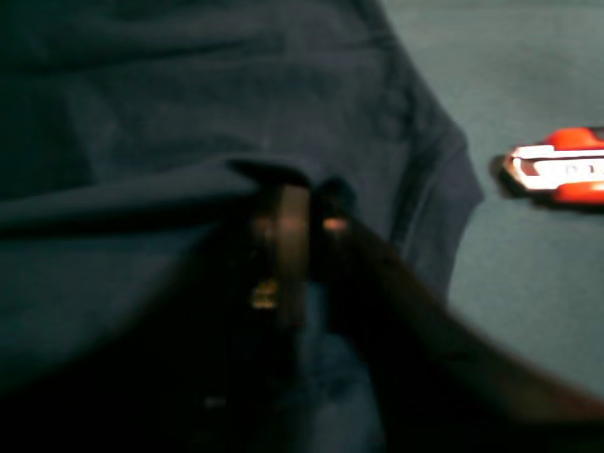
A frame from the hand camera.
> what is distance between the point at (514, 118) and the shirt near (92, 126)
192 millimetres
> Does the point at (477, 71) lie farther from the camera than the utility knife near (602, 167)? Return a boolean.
True
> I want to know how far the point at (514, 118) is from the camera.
160 millimetres
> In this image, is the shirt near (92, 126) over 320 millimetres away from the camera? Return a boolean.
False
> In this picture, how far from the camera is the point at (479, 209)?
148 millimetres
